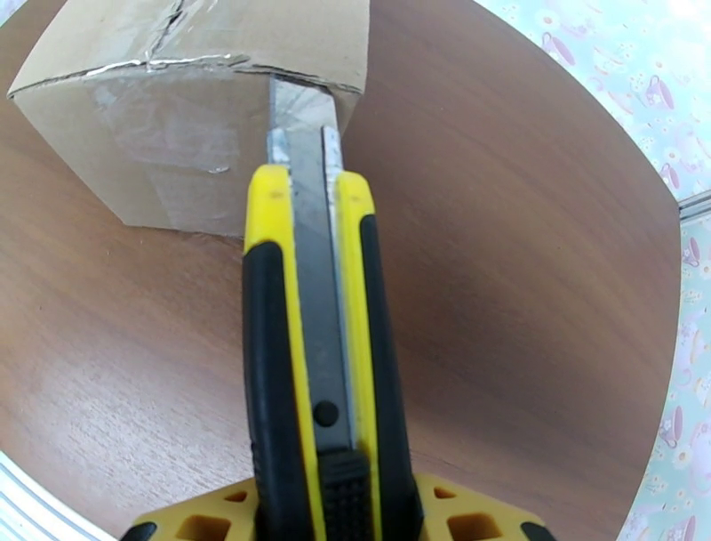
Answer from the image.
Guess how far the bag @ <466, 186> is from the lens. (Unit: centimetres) no bag in view
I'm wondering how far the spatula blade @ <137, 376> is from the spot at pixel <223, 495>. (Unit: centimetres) can't see any spatula blade
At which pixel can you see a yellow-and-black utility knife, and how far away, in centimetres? <311, 311>, 7.4 cm
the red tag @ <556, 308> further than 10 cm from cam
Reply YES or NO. no red tag in view
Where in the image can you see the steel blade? <302, 133>
